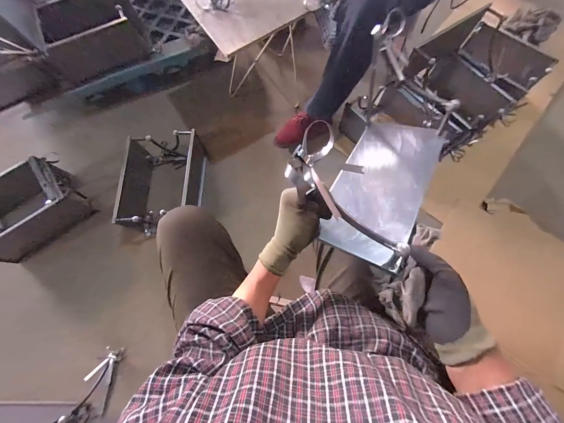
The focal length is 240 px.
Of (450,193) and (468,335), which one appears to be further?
(450,193)

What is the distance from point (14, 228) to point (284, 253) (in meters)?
0.989

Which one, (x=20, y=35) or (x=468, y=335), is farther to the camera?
(x=20, y=35)

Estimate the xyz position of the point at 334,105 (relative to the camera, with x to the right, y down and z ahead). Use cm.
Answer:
(19.2, -39.2, 87.5)

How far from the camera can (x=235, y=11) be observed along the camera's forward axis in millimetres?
658

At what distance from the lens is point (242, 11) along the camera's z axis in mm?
661

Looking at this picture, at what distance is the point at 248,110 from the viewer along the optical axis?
102.0 centimetres

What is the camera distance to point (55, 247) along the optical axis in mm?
1046

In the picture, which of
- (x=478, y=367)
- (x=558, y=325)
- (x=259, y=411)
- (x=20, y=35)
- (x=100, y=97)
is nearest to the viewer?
(x=259, y=411)

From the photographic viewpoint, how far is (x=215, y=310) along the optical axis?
0.332 meters

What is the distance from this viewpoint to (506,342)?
2.592ft

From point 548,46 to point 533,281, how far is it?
1105mm

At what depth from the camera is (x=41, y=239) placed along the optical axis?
3.069 feet

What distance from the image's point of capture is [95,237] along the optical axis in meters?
1.230

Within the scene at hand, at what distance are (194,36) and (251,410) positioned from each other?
3.940ft

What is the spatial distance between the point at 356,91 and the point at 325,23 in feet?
1.297

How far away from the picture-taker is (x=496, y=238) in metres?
0.864

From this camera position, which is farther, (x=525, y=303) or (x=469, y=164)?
(x=469, y=164)

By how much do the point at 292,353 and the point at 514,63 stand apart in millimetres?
1486

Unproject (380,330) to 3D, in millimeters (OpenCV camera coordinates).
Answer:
(134, 162, 324)

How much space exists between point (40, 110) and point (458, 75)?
1616 mm

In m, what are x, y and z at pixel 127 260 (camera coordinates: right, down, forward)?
(-1.080, 0.344, 1.662)

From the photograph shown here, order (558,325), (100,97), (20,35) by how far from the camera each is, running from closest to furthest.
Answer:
(20,35), (558,325), (100,97)
